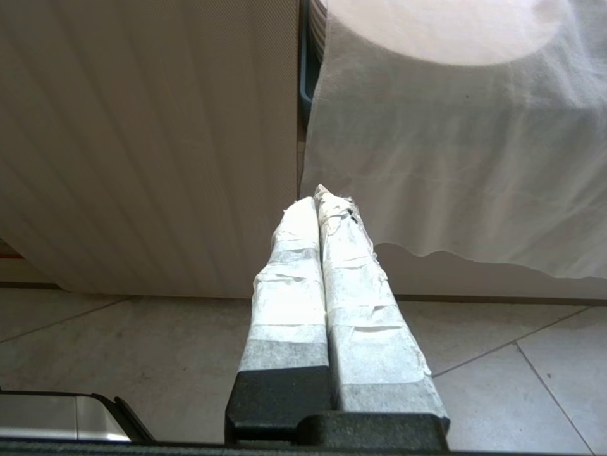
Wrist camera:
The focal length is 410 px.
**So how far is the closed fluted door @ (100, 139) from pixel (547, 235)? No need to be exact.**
Approximately 51 cm.

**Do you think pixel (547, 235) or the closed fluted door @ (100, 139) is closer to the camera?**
The closed fluted door @ (100, 139).

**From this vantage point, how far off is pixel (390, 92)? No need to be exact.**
Approximately 36 cm.

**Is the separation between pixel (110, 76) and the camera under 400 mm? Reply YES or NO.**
YES.

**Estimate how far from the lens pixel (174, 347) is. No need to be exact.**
Approximately 69 cm.

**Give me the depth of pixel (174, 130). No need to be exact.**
Approximately 36 cm.

